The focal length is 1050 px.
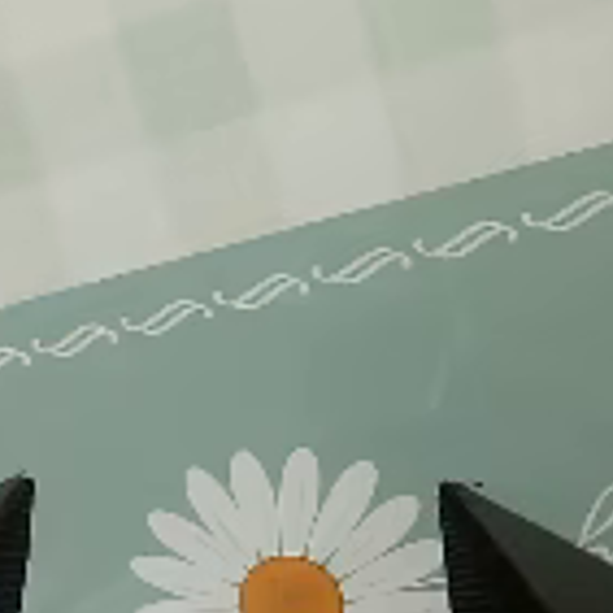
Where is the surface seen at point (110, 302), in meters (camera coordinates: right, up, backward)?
(-0.069, 0.002, -0.364)

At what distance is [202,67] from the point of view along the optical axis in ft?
1.132

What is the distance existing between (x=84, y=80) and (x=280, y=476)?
152 millimetres

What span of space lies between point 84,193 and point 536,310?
0.157 meters

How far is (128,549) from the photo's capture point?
382 mm

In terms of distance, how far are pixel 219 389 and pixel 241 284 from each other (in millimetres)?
38

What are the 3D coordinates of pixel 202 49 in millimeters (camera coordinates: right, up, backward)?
(-34, 84, -344)

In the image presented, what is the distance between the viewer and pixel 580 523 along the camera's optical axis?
0.359m

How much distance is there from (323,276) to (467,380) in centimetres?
6.0

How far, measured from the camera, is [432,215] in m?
0.345

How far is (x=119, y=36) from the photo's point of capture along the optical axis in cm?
34.7

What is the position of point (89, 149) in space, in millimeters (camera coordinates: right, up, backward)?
(-74, 53, -355)

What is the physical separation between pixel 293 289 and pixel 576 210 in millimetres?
95

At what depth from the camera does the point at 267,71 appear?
343mm

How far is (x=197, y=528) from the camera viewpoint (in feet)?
1.236

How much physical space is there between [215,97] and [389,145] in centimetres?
5.9

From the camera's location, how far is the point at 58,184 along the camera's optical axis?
1.176ft

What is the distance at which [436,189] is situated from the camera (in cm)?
34.4
